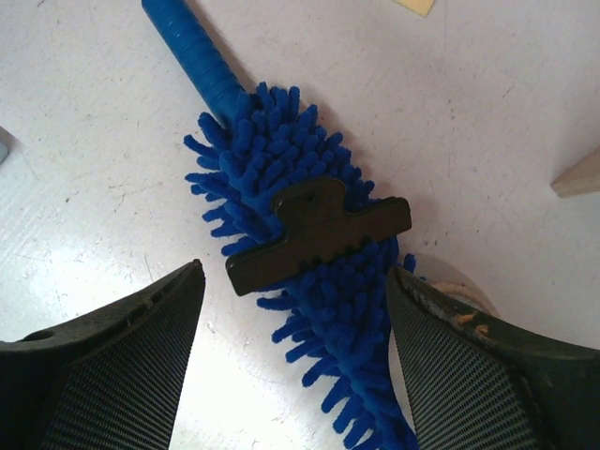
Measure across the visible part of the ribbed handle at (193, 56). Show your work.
True size ≈ 2.3 cm
Endpoints: (181, 65), (213, 44)
Size in pixels = √((213 − 181)² + (65 − 44)²) = 38 px
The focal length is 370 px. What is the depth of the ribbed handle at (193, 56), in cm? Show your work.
Distance = focal length × true size / size in pixels = 370 × 2.3 / 38 = 22.4 cm
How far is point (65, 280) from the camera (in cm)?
22.6
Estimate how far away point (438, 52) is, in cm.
24.4
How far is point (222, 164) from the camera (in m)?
0.202
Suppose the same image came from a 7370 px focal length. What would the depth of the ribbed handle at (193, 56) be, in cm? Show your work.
Distance = focal length × true size / size in pixels = 7370 × 2.3 / 38 = 446.1 cm
